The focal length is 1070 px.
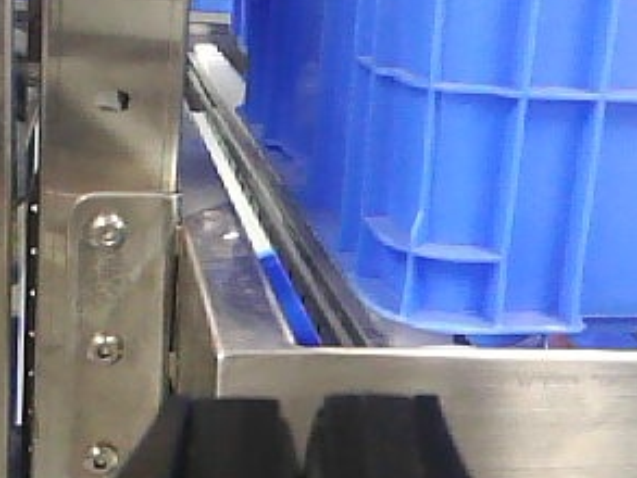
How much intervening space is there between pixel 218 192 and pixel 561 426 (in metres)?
0.18

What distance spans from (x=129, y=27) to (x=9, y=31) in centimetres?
4.3

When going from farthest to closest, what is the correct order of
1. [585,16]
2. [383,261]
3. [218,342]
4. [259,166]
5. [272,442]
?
1. [259,166]
2. [383,261]
3. [585,16]
4. [218,342]
5. [272,442]

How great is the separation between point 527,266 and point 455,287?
0.03 m

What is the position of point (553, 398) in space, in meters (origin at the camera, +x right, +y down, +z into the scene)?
(0.071, 0.048, 0.331)

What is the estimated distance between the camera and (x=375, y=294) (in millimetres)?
411

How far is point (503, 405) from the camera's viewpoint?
1.079 ft

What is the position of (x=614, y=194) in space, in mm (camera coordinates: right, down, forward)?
(106, -16, 387)

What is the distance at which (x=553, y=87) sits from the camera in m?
0.37

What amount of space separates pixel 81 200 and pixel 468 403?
6.60 inches

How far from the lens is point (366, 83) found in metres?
0.42

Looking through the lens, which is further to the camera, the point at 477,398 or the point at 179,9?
the point at 179,9

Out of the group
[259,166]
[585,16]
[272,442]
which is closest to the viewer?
[272,442]

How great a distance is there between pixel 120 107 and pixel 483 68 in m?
0.14

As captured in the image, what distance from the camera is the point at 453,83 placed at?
1.213 ft

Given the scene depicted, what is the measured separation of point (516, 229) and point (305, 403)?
0.12m

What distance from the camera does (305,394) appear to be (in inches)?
12.45

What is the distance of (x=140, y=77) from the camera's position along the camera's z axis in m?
0.39

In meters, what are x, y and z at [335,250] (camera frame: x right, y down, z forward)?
(0.008, 0.005, 0.462)

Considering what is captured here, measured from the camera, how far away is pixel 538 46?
0.36 metres

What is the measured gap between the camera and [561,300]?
1.310 feet

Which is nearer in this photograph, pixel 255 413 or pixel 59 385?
pixel 255 413
